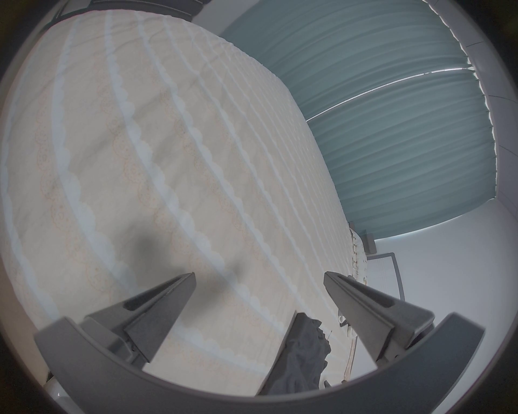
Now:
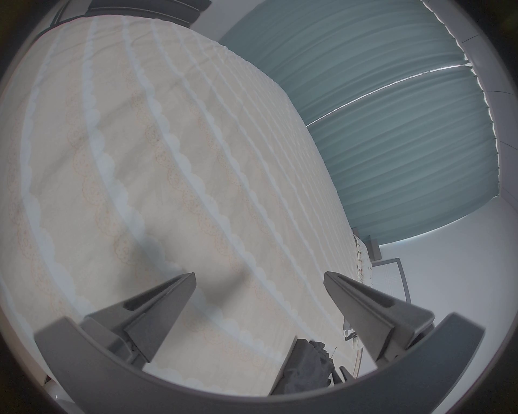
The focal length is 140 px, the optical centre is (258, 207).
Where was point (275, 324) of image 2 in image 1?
[278, 295]
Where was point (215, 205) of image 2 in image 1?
[231, 189]
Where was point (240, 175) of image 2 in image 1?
[250, 165]
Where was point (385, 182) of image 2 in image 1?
[382, 178]
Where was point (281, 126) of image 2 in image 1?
[283, 122]
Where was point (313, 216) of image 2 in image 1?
[311, 206]
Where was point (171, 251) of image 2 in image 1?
[199, 223]
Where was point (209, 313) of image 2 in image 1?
[227, 277]
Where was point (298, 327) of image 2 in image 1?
[298, 302]
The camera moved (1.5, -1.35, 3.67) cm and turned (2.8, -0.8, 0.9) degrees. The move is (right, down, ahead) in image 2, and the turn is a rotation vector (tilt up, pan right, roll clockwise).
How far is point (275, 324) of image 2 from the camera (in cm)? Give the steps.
In image 1: (278, 295)
Lens distortion: too large to triangulate
Depth by eye ≈ 16.8 cm
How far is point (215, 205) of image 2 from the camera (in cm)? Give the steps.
In image 1: (231, 189)
Lens distortion: small
Corrected for the turn = (231, 189) rotated by (-2.8, 0.8, -0.9) degrees = (233, 196)
Disparity in x = 233 - 215 = 18 px
Pixels from centre = 233 - 258 = -25 px
Depth = (focal length * move right - pixels from centre * move ahead) / disparity = (140 * 1.5 - (-25) * 3.67) / 18 = (210 - (-91.75)) / 18 = 301.75 / 18 = 16.8 cm
